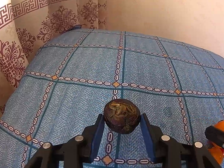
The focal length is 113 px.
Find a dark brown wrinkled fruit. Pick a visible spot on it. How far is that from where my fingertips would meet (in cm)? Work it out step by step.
Where the fingertips would meet: pixel (122, 117), depth ≈ 13.1 cm
Dark brown wrinkled fruit: pixel (122, 115), depth ≈ 11.0 cm
Forward = object depth - fingertip depth = 11.0 - 13.1 = -2.1 cm
Right of the fingertips ≈ 0.0 cm
Down from the fingertips ≈ -0.7 cm
Distance = √(forward² + right² + down²) = √((-2.1)² + 0.0² + (-0.7)²) = 2.2 cm
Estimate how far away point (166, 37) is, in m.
0.950
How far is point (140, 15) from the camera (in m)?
0.838
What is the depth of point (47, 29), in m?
0.280
